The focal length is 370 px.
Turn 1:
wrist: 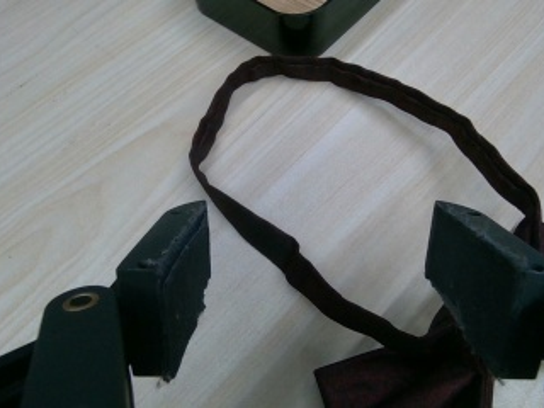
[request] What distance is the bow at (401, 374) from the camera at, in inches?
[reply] 5.0
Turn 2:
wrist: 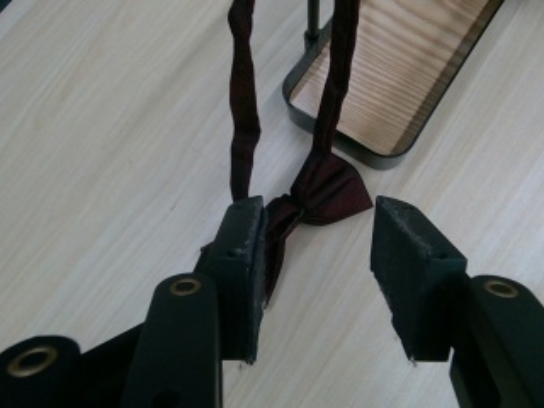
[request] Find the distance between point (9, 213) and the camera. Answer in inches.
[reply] 11.8
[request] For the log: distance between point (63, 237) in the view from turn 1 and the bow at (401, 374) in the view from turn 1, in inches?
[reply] 6.1
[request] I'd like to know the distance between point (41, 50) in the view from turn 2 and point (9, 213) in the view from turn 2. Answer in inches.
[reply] 5.8
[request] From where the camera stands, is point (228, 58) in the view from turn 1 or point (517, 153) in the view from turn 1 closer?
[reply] point (517, 153) in the view from turn 1
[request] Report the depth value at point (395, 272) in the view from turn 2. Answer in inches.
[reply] 3.4
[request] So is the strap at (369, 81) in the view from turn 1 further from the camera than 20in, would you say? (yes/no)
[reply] No.
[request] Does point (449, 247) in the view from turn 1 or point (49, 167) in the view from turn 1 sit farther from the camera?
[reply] point (49, 167) in the view from turn 1
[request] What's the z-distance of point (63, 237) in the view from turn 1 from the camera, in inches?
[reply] 6.8
